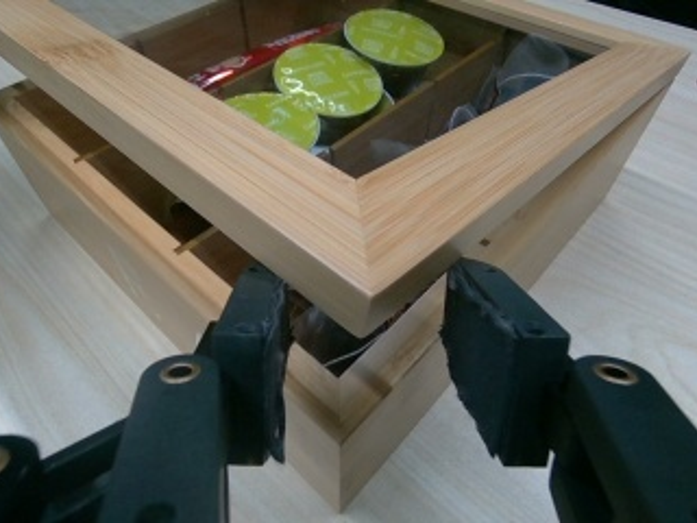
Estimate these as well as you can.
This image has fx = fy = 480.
> the lid seen at (360, 242) further from lens than pixel (676, 306)
No.
> Quick one: pixel (676, 131) or pixel (408, 210), which is farther out from the camera?
Pixel (676, 131).
> Is it more than 7 centimetres from the camera to pixel (499, 190)?
Yes.
> Which is nearest the camera out of pixel (563, 288) and pixel (508, 439)?
Pixel (508, 439).
> Quick sanity check: pixel (262, 62) more than 12 centimetres out from the camera?
Yes.
> How distant is the lid seen at (360, 242) from pixel (563, 288)? [centimeters] No need to be exact. Don't use digits.
Nineteen centimetres.
> Work out how far pixel (499, 190) is from pixel (676, 306). [centimeters] No need to be exact. Don't use digits.
Eighteen centimetres.
